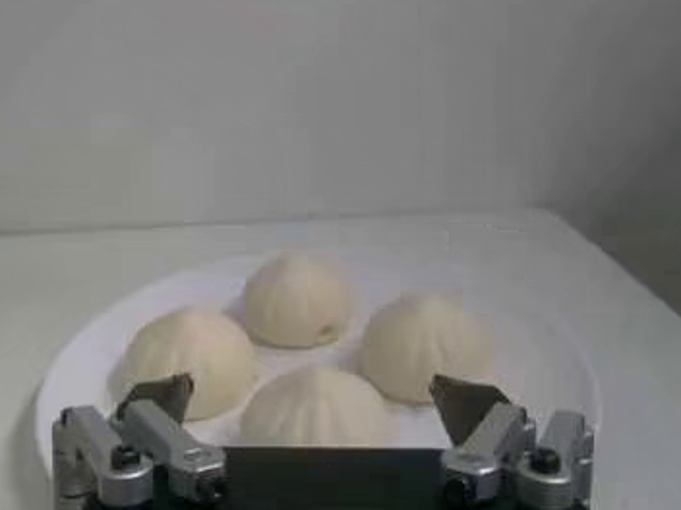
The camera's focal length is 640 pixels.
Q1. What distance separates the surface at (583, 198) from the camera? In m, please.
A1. 0.694 m.

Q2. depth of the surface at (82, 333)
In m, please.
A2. 0.402 m.

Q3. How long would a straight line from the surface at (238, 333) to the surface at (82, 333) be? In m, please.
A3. 0.107 m.

